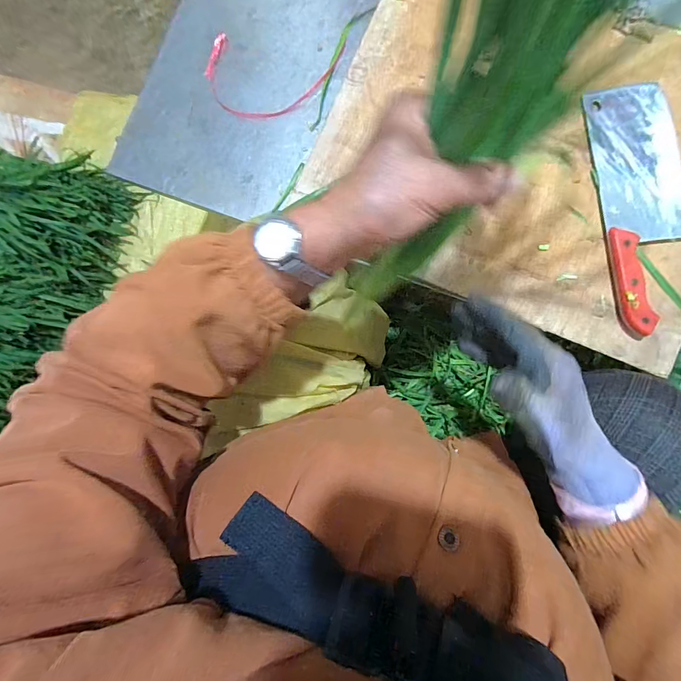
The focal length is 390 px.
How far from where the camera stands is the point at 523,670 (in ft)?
0.641

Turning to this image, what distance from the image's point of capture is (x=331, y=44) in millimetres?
523

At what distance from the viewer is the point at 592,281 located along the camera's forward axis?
0.447m

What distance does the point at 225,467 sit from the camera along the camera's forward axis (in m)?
0.281

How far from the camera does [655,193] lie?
44.0 centimetres

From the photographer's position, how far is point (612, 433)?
346 millimetres

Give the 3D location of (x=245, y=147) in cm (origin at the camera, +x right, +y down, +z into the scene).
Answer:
(-12.7, -26.1, 52.9)

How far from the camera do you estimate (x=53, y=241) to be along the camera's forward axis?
0.807 metres

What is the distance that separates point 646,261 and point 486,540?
399 millimetres

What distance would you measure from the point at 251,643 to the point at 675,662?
28.0cm

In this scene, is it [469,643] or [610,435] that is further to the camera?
[610,435]

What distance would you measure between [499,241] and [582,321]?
135 millimetres

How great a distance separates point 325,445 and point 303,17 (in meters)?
0.579

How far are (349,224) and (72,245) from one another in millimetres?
823

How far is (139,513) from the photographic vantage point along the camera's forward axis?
20.9cm

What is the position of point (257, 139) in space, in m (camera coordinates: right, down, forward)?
(-0.112, -0.271, 0.527)

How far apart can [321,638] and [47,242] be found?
91.4 centimetres

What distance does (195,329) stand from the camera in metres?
0.241

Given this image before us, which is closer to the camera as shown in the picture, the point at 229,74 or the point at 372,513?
the point at 372,513

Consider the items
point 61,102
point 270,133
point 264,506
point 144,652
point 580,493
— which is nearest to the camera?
point 144,652

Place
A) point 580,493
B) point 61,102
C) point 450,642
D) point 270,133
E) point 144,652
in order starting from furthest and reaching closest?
1. point 61,102
2. point 270,133
3. point 580,493
4. point 450,642
5. point 144,652

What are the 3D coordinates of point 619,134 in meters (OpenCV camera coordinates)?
(0.334, -0.246, 0.454)

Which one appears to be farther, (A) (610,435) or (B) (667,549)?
(A) (610,435)
